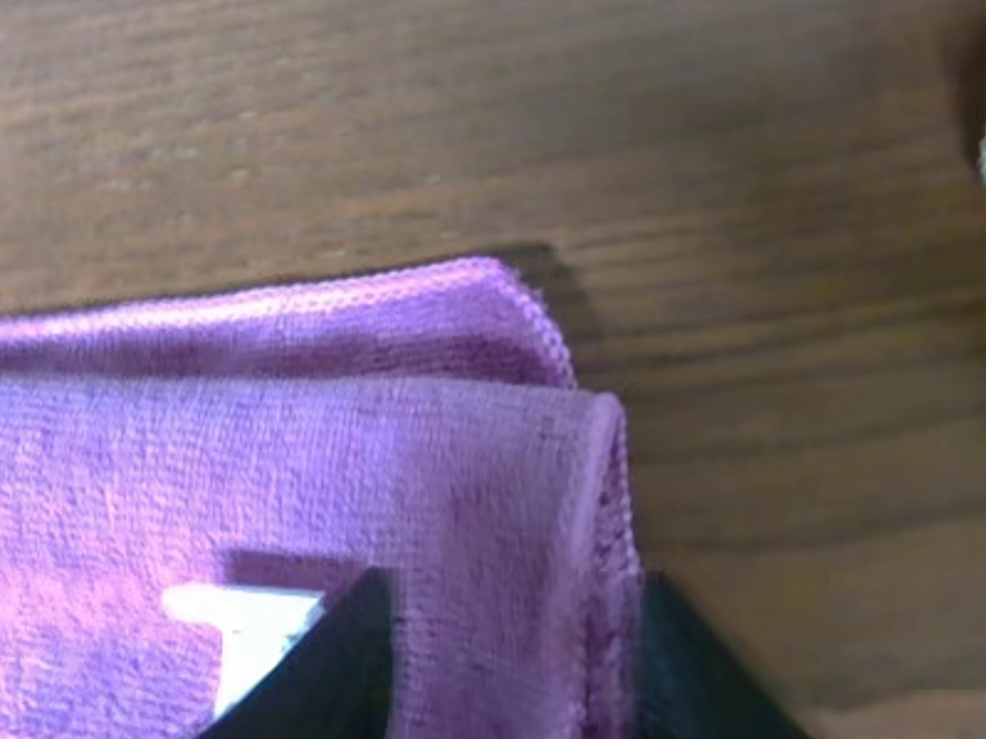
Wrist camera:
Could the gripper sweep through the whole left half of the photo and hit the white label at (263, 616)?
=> Yes.
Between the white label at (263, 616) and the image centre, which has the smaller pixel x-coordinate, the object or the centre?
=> The object.
